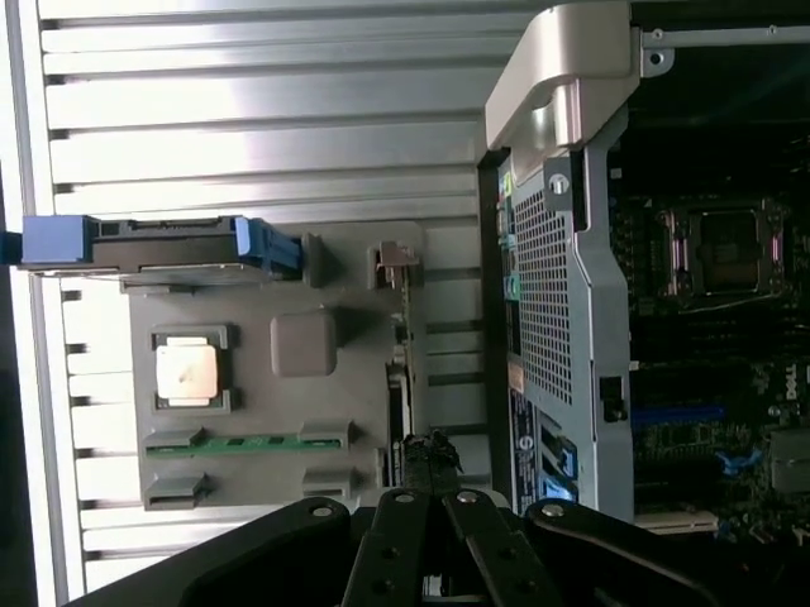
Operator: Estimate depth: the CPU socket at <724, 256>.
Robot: 14.2 inches
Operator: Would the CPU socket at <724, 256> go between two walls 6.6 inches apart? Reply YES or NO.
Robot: YES
